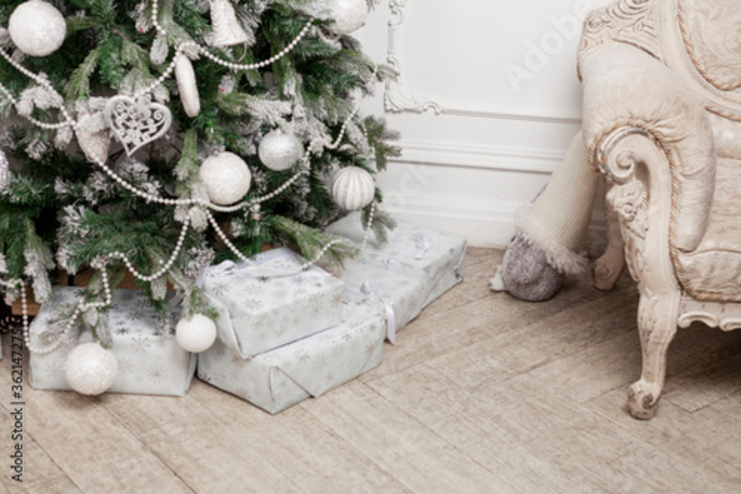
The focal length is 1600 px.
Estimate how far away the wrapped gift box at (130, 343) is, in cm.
266.3
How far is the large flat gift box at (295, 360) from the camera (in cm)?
267.8
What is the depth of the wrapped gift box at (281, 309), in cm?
266.7
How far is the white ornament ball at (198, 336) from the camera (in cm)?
259.8
